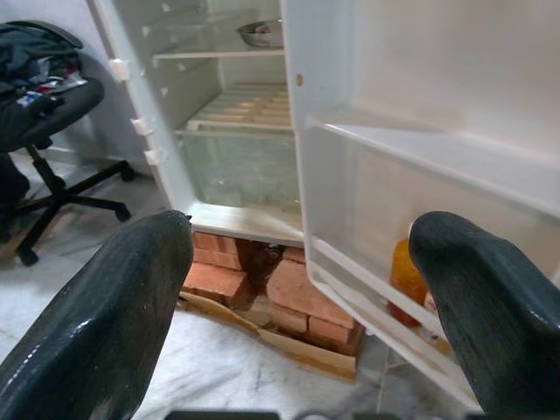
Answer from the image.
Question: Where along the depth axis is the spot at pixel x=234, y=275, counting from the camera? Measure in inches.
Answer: 39.0

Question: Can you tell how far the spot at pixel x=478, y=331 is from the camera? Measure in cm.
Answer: 7.3

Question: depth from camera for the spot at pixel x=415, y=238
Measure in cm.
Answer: 9.8

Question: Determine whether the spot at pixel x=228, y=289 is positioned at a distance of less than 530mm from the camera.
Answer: no

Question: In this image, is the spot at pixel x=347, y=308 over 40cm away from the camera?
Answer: yes

